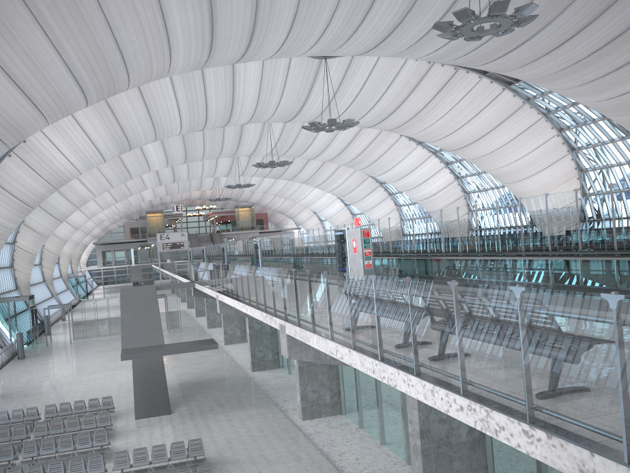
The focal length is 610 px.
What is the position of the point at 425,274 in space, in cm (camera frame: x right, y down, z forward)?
(298, 103, 1635)

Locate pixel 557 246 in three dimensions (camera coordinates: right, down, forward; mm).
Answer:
(5387, 229, 13485)

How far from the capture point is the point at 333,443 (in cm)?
1971

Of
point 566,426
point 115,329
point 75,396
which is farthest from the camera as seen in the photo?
point 115,329

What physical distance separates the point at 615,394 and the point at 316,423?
1924 centimetres

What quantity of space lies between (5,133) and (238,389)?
15.2 metres

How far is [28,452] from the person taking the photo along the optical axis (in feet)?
62.4

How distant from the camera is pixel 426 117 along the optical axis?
1984 inches

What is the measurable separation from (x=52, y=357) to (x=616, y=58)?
131 feet

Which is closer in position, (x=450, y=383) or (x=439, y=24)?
(x=450, y=383)

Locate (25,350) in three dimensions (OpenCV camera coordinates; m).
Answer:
(-22.17, 8.73, 46.01)

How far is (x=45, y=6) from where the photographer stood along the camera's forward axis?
21867mm

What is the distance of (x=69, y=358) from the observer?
40479 millimetres

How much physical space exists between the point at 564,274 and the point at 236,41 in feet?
71.7

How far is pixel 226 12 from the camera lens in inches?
1029

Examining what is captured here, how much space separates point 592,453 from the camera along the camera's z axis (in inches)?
158

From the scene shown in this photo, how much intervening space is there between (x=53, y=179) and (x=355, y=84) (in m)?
23.0

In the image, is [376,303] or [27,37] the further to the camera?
[27,37]

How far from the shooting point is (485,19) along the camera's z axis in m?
22.5

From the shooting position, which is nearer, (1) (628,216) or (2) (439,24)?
(1) (628,216)

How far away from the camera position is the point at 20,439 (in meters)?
21.5

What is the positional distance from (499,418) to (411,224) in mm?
15569

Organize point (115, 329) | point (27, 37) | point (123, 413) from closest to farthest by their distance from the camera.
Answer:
point (27, 37) < point (123, 413) < point (115, 329)
